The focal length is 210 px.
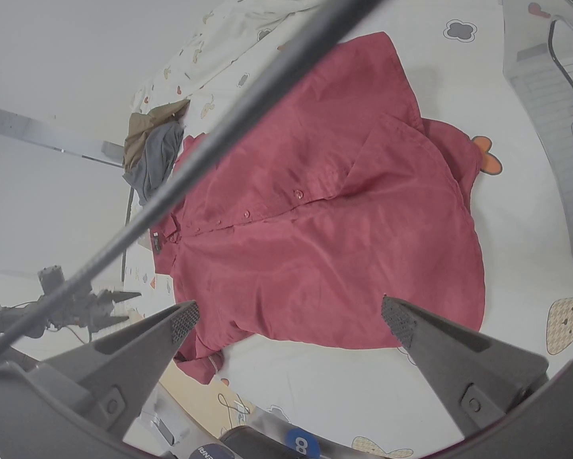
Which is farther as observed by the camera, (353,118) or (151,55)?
(151,55)

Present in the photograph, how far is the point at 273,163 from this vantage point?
249 millimetres

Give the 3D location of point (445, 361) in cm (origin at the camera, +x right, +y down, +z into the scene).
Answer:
(5.2, 4.6, 5.2)

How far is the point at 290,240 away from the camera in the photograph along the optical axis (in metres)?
0.261

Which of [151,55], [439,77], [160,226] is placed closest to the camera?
[439,77]

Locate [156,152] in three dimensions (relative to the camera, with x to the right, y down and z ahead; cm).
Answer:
(-44.0, -24.8, 59.2)

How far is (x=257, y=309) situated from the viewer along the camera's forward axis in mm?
289

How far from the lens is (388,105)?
0.554ft

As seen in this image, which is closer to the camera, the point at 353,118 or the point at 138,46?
the point at 353,118

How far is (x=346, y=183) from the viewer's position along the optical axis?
209 mm

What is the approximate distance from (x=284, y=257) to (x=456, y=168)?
216 mm

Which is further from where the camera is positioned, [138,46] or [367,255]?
[138,46]

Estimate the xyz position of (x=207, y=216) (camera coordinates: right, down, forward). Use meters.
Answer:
(-0.166, -0.026, 0.417)

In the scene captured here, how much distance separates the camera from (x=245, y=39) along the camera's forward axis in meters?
0.419

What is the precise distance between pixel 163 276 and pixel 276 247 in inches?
19.33

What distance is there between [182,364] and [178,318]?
37.2 cm

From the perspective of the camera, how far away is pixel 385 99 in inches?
6.59

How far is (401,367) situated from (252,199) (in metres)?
0.296

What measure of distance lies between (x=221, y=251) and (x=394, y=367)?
12.56 inches

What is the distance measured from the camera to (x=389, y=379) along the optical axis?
0.182m

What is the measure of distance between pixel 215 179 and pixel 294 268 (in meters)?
0.217

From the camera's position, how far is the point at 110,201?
2.458 m

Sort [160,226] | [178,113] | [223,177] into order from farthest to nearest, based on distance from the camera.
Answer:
[178,113] > [160,226] > [223,177]
